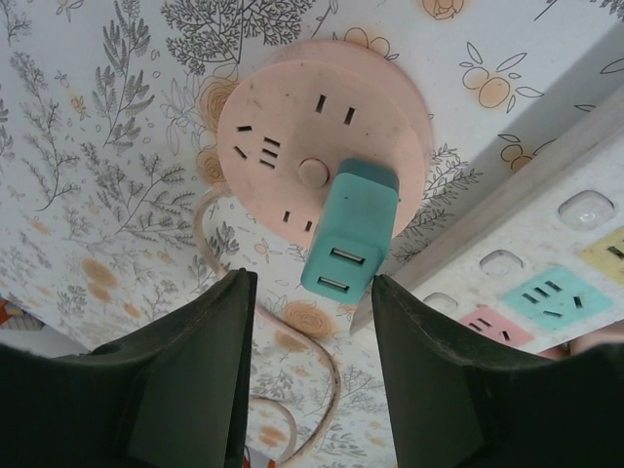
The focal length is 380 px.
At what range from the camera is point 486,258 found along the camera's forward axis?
175mm

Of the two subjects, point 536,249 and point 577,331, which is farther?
point 577,331

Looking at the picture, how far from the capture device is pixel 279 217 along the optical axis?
0.203 meters

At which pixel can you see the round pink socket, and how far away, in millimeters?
(283, 117), 165 millimeters

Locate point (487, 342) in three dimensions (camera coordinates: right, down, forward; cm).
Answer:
(3.7, 2.4, 8.2)

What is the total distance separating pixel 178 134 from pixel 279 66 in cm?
10.3

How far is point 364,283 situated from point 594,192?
91 millimetres

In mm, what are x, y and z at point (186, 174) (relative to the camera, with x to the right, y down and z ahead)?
(-82, -38, 248)

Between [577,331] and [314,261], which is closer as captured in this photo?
[314,261]

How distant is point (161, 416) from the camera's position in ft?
0.218

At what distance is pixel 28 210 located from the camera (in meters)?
0.346

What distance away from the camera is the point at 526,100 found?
0.155m

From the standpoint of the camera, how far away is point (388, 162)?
16.2 centimetres

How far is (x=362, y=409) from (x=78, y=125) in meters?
0.344

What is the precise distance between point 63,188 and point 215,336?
0.275 meters

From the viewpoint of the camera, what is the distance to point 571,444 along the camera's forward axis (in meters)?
0.040

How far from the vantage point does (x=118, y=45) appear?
202 mm
